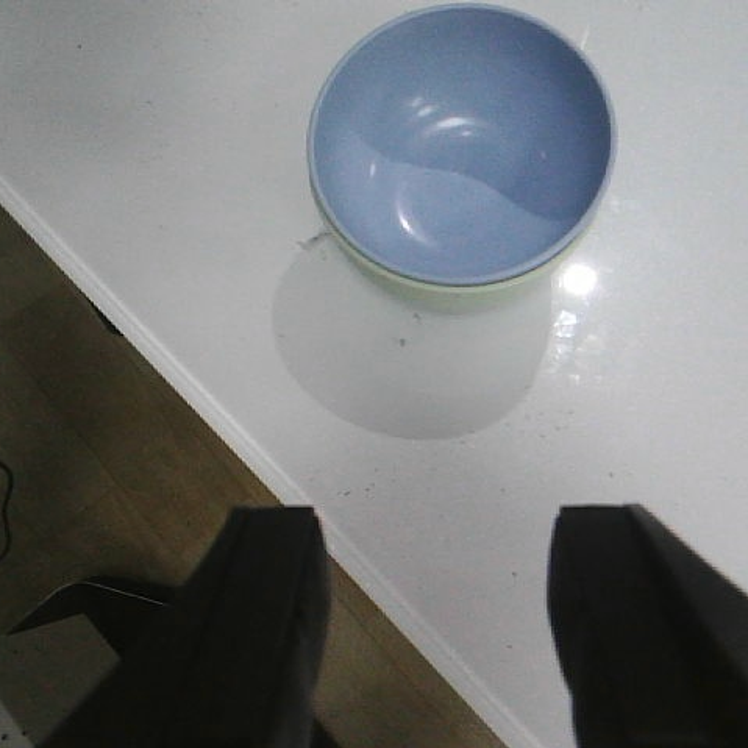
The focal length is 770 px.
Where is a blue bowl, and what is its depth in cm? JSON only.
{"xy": [461, 133], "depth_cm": 39.7}
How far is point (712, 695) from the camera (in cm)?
7.7
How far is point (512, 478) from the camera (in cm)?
35.3
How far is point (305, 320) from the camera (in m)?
0.386
